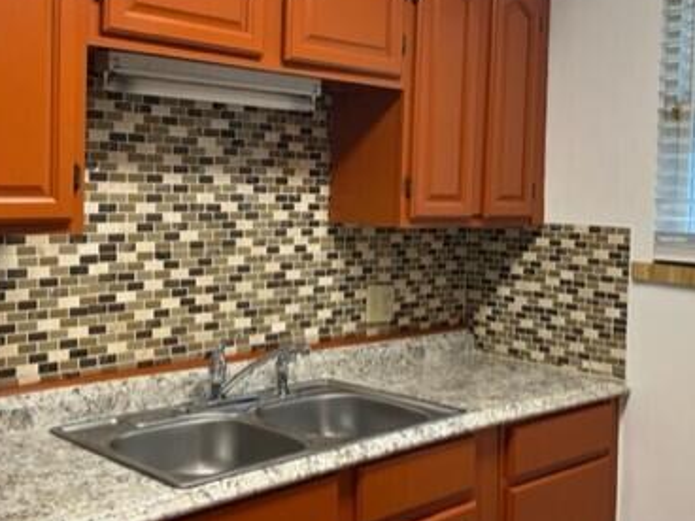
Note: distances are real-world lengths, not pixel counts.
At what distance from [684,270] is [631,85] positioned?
1.89 feet

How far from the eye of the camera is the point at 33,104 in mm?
1673

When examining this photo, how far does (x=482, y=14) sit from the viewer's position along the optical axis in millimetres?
2504

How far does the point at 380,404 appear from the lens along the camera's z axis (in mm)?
2365

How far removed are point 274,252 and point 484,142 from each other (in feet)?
2.29

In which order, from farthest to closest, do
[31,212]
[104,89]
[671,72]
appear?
[671,72] > [104,89] > [31,212]

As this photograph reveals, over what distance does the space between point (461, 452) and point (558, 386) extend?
51 cm

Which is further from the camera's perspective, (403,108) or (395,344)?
(395,344)

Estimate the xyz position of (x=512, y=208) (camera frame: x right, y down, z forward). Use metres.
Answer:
(0.51, -0.16, 2.66)

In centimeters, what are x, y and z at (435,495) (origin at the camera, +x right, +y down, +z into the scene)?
(21, 56, 209)

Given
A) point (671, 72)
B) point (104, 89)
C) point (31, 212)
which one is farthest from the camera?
point (671, 72)

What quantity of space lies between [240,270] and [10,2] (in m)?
0.99

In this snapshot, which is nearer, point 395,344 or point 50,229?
point 50,229

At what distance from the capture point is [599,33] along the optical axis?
2.61m

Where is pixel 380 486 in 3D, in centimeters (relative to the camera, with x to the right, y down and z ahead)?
(7, 50, 194)

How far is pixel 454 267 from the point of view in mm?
2992

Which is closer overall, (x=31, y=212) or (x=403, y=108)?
(x=31, y=212)

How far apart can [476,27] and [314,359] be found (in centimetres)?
108

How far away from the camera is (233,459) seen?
7.10ft

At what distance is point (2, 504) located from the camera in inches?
60.4

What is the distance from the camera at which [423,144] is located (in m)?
2.40

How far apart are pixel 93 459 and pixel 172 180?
75 centimetres

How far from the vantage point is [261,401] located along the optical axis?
91.8 inches
